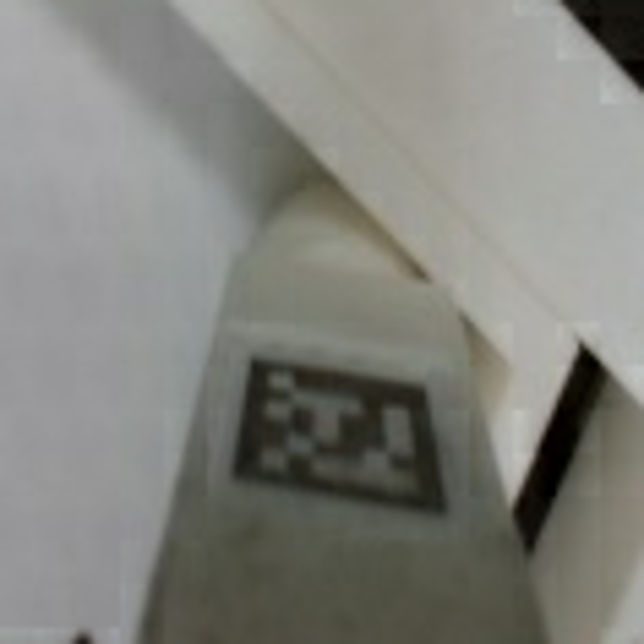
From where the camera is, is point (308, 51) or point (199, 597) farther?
point (308, 51)

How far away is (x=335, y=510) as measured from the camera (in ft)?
0.250

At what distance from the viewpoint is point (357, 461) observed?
0.083 m

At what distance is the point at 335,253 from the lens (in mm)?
125

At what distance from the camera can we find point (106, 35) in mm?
139

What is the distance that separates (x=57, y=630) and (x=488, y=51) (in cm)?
9.7

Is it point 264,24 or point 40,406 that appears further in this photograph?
point 40,406

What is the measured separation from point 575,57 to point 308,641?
68 mm

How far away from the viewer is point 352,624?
0.065 metres

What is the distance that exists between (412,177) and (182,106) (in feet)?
0.145

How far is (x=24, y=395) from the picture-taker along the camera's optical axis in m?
0.150

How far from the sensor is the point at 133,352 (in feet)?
0.485

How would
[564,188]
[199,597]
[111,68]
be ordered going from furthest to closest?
1. [111,68]
2. [564,188]
3. [199,597]

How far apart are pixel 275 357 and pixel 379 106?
0.088 ft

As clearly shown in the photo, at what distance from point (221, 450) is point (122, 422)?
0.073 meters

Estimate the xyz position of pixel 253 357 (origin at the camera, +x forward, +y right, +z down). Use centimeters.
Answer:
(9.8, -0.8, 0.2)

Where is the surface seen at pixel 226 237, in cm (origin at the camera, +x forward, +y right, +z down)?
(14.4, -1.6, -0.8)

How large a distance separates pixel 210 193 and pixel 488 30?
0.052 meters

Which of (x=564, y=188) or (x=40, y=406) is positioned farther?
(x=40, y=406)

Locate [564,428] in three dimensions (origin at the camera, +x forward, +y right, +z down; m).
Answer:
(0.146, 0.041, 0.010)

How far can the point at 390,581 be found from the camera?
0.069 meters

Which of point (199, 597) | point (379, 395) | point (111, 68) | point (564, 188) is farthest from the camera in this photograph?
point (111, 68)

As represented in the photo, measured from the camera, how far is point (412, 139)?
0.375 feet
